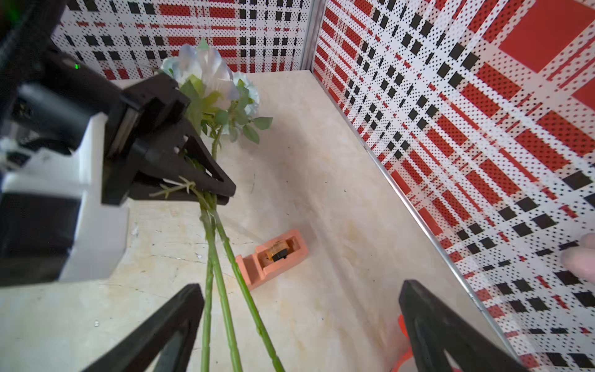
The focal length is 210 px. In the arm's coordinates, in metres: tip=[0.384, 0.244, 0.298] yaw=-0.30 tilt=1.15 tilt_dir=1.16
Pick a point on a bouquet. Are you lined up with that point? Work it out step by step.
Bouquet: pixel (209, 73)
Going straight down, the gripper lands at: (254, 342)
Offset right in the image: about -0.100 m
Offset up in the image: about 0.216 m
Image right, in the arm's axes = (cos(yaw), sin(yaw)) = (cos(-0.30), sin(-0.30)) = (0.955, -0.296)
Image up, in the arm's axes = (-sin(yaw), cos(yaw)) = (0.296, 0.955)
Move = offset right * image right + offset up * image up = -0.100 * (0.955, -0.296) + 0.216 * (0.296, 0.955) = (-0.032, 0.236) m
Goal = tip + move = (0.384, 0.244) + (-0.032, 0.236) = (0.352, 0.480) m
Distance to move = sqrt((-0.032)^2 + 0.236^2) = 0.238 m
Lined up (within 0.02 m)? 0.238 >= 0.02, so no
